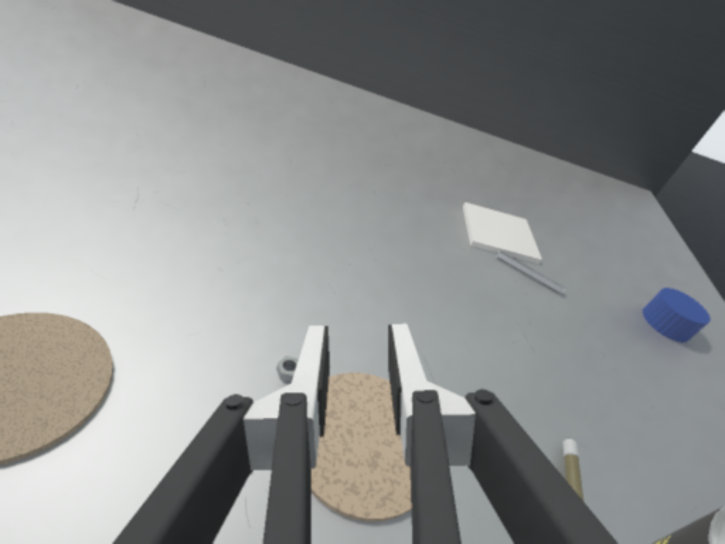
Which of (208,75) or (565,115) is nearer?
(208,75)

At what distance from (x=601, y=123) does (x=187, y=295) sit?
63.7 centimetres

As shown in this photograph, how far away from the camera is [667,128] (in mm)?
641

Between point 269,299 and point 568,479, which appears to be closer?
point 568,479

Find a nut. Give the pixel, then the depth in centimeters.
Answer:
(283, 371), 26.2 centimeters

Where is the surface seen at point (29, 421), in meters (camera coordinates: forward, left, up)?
(0.208, 0.156, -0.070)

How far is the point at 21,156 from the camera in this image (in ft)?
1.17

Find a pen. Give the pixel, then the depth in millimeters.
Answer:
(572, 466), 265 millimeters

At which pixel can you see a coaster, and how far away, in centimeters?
(361,452), 24.0 centimeters

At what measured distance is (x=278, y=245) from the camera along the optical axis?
35.8 cm

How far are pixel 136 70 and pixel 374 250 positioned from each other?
1.267ft

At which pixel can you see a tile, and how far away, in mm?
[500, 233], 458 mm

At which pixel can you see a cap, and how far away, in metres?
(676, 315), 0.396 metres

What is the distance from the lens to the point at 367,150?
1.753ft

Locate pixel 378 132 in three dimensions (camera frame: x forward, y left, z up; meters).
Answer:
(0.586, -0.022, 0.185)

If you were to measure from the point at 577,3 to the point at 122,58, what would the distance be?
1.908ft

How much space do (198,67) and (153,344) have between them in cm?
46.4

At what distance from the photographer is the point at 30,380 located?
222 mm

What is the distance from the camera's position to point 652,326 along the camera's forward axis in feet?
1.36

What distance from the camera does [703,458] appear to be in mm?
309

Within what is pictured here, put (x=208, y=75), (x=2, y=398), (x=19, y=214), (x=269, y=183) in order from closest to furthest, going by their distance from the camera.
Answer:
(x=2, y=398) → (x=19, y=214) → (x=269, y=183) → (x=208, y=75)

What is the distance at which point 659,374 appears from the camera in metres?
0.36
